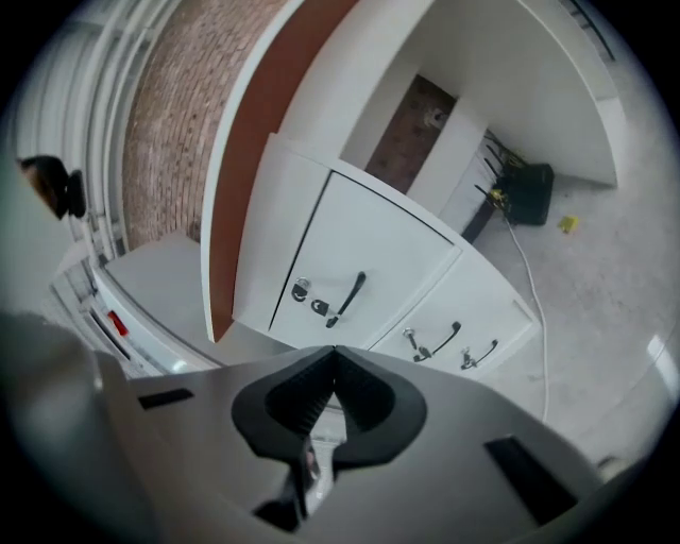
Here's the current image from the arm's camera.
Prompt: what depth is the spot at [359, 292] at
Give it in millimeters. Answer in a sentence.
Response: The spot at [359, 292] appears at a camera distance of 224 millimeters.

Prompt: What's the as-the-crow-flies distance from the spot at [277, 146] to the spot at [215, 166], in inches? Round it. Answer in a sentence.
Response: In the real scene, the spot at [277, 146] and the spot at [215, 166] are separated by 3 inches, point to point.

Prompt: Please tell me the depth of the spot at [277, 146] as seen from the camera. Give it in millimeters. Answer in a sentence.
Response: From the viewpoint of this photo, the spot at [277, 146] is 142 millimeters away.

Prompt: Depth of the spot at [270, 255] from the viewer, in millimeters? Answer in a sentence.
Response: The spot at [270, 255] lies at roughly 207 millimeters from the camera.

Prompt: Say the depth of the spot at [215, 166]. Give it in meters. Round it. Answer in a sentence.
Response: The camera sees the spot at [215, 166] at a depth of 0.10 meters.

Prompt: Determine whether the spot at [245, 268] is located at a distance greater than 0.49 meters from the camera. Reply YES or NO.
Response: NO.

